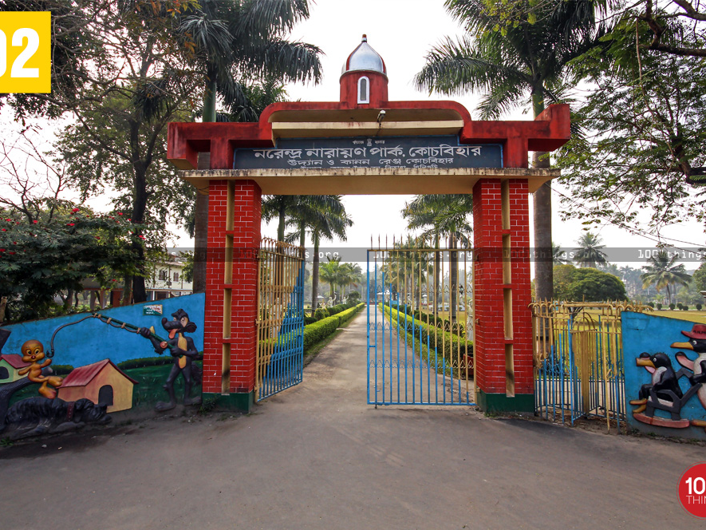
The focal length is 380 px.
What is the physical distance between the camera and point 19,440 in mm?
5159

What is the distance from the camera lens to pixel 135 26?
23.1 ft

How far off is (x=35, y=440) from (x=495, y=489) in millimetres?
5995

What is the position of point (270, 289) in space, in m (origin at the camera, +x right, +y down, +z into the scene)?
(-1.46, 0.43, 6.68)

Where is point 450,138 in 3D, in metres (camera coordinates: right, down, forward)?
(1.60, -2.08, 6.21)

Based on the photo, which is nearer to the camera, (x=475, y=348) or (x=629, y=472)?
(x=629, y=472)

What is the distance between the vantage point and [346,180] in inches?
247

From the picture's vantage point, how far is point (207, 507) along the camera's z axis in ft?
11.6

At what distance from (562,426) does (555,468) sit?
1428 mm

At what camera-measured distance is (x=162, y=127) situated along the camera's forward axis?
1228 centimetres

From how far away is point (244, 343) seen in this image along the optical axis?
597 centimetres

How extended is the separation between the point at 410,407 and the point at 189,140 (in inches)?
226

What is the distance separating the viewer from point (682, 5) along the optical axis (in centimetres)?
658

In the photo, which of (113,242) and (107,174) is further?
(107,174)

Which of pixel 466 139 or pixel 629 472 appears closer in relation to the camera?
pixel 629 472

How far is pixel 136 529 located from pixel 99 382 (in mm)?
3075

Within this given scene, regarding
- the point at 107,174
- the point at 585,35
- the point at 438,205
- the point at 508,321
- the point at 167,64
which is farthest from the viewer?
the point at 438,205

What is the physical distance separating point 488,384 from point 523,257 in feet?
6.66

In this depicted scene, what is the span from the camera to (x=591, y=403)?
6.31m

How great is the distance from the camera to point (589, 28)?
1021cm

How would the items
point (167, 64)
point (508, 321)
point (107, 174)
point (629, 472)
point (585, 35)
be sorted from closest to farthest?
point (629, 472) → point (508, 321) → point (167, 64) → point (585, 35) → point (107, 174)

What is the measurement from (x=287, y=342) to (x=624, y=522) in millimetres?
5707

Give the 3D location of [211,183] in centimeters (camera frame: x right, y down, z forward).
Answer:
(-236, -136, 623)
